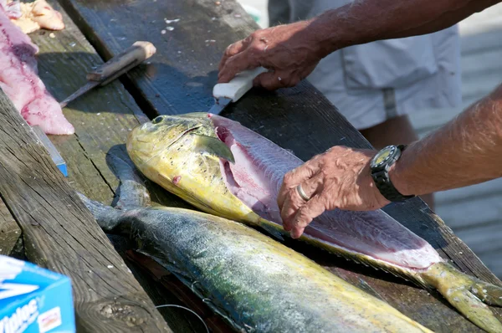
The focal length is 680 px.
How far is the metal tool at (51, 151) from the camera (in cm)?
274.2
